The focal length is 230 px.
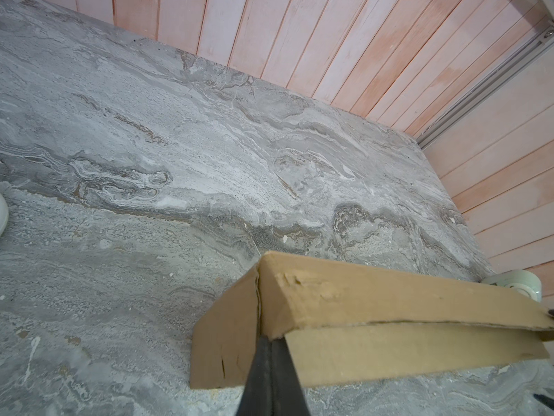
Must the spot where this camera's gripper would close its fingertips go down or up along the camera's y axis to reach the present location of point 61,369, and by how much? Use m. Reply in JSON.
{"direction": "down", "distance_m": 0.065}

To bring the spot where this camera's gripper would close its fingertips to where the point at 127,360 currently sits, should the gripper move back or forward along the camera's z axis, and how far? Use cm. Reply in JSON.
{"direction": "forward", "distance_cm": 10.2}

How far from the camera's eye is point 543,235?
23.53 inches

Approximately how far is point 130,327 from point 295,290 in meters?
0.196

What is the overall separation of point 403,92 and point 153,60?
2.080 feet

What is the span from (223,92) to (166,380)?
422mm

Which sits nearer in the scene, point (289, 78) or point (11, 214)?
point (11, 214)

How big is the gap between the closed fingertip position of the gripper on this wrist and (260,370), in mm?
21

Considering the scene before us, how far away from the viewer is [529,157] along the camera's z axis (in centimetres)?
62.9

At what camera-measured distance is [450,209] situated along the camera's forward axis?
0.668m

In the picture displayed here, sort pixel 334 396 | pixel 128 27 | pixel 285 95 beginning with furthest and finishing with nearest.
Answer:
pixel 285 95 → pixel 128 27 → pixel 334 396

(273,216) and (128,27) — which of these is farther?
(128,27)

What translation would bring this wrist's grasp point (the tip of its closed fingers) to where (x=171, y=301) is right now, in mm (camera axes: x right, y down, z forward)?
(-104, 36, 140)

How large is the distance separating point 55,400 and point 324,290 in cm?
22.1

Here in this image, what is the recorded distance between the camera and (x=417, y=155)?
75.6 cm

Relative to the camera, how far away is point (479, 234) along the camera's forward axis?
70.1 cm

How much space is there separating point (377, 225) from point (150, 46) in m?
0.517

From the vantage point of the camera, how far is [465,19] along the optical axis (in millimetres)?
553

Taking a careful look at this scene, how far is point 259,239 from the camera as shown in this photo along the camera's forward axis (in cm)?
32.0

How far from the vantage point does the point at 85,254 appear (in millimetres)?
218

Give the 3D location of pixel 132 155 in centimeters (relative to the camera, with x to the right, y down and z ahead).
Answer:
(-18.4, -6.1, 29.2)

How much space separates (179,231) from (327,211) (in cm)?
24.9

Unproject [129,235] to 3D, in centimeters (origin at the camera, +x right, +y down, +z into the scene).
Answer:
(-15.8, 2.8, 24.5)

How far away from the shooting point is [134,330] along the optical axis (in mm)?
207

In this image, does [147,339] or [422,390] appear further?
[422,390]

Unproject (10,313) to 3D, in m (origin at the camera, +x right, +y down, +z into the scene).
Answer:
(-0.211, 0.078, 0.176)

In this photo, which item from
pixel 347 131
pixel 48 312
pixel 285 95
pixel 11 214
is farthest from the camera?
pixel 347 131
